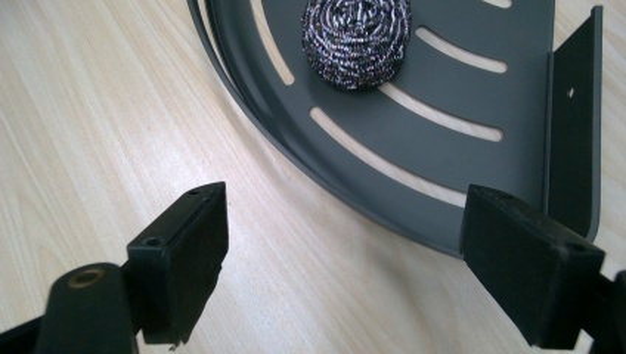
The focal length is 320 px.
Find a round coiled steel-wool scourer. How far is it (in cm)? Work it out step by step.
Position in the image: (355, 30)
Edges: (303, 44), (406, 44)
Size in the image = 406 − 303 = 103 px
Real size ≈ 5.3 cm
Distance = focal length × real size / size in the image = 320 × 5.3 / 103 = 16.5 cm
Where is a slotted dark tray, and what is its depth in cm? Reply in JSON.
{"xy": [535, 101], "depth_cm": 17.7}
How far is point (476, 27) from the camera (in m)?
0.189
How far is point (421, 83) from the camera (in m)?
0.189
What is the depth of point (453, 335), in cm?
16.6
